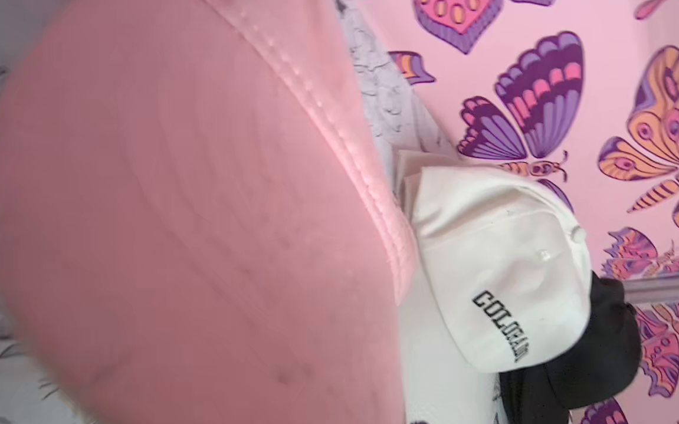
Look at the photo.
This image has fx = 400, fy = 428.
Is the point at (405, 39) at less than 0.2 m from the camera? Nope
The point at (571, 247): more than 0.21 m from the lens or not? Yep
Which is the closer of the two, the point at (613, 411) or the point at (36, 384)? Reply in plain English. The point at (36, 384), I think.
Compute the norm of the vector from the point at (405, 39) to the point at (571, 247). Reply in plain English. Straight line: 0.242 m.
